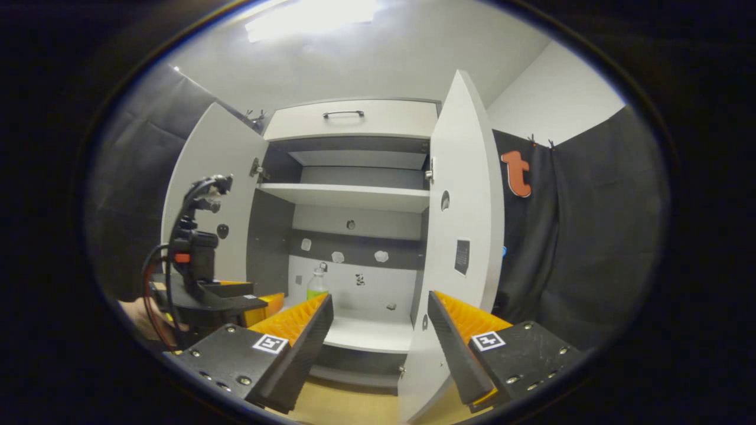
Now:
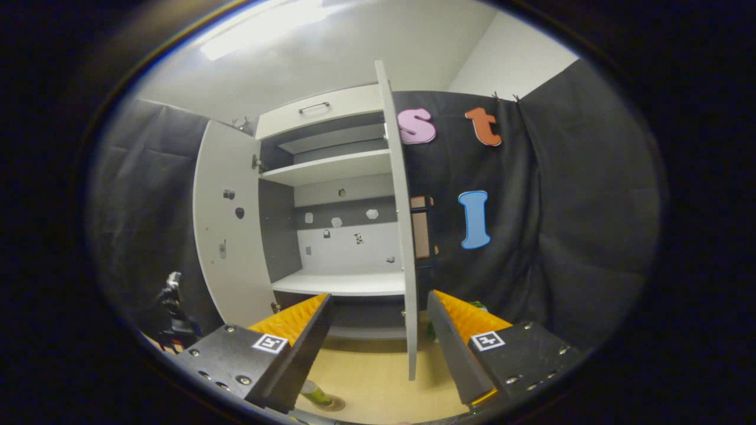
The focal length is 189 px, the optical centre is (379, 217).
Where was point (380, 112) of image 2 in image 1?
[425, 139]
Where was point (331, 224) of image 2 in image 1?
[330, 258]
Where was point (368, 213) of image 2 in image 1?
[377, 255]
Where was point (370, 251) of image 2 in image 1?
[370, 295]
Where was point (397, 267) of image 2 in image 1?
[397, 316]
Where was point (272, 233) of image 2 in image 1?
[259, 258]
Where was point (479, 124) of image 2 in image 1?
[513, 170]
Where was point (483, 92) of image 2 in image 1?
[517, 133]
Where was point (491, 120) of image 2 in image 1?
[525, 167]
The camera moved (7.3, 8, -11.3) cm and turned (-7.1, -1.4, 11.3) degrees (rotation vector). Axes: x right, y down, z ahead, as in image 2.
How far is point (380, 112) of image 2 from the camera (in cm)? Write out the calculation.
In image 1: (425, 139)
Lens distortion: too large to triangulate
Depth ~ 50.6 cm
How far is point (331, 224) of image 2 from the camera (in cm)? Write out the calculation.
In image 1: (330, 258)
Lens distortion: too large to triangulate
Depth ~ 79.9 cm
